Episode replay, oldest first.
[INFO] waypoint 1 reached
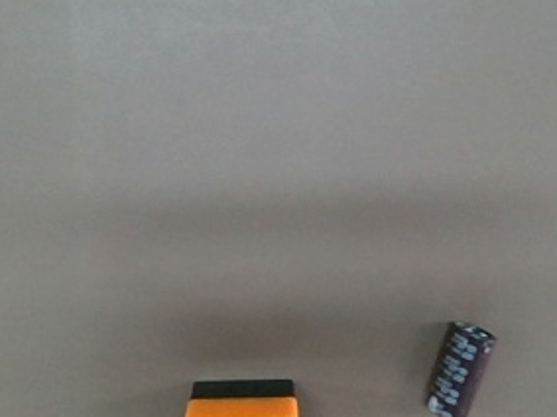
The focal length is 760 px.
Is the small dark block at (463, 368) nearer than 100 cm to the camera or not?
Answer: Yes.
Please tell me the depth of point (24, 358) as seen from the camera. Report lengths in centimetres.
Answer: Approx. 52.2 cm.
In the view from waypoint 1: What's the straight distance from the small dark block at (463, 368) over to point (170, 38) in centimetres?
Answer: Approx. 28.8 cm.
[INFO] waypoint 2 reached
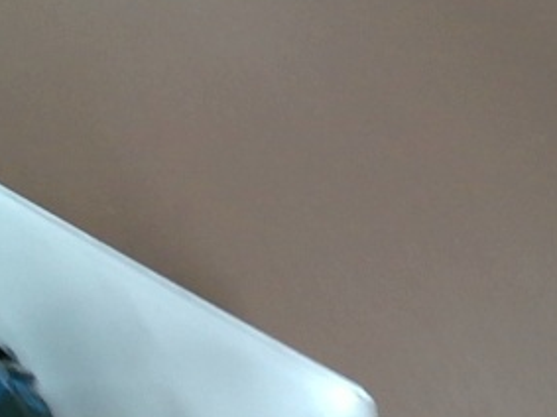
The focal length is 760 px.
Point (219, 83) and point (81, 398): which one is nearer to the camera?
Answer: Point (81, 398).
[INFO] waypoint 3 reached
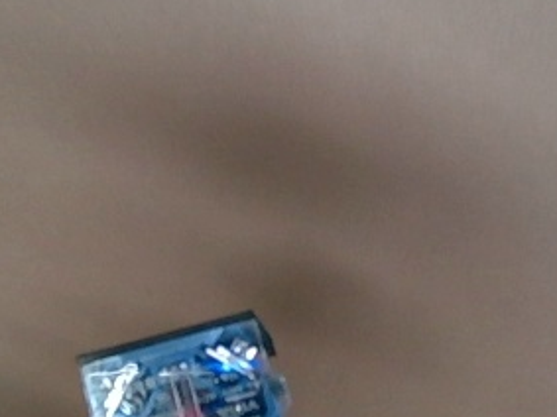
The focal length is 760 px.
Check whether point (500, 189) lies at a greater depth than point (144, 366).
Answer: Yes.
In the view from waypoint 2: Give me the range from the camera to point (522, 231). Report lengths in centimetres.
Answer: Approx. 47.8 cm.
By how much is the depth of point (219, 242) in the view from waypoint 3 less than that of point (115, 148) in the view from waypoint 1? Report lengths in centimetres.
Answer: 21.8 cm.
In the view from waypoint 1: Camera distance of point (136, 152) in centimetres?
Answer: Approx. 49.8 cm.
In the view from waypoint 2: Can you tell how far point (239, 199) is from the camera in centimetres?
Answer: Approx. 50.1 cm.
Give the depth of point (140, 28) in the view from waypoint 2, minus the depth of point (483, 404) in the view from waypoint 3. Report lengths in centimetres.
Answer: 24.7 cm.
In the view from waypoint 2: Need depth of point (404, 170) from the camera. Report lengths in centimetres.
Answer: Approx. 49.6 cm.
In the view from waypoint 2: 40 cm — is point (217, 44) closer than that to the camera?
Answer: No.
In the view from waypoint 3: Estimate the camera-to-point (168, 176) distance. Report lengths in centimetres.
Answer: Approx. 27.3 cm.
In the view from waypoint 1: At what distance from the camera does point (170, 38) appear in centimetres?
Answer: Approx. 48.5 cm.
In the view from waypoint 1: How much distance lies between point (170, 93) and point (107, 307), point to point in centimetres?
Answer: Approx. 15.2 cm.
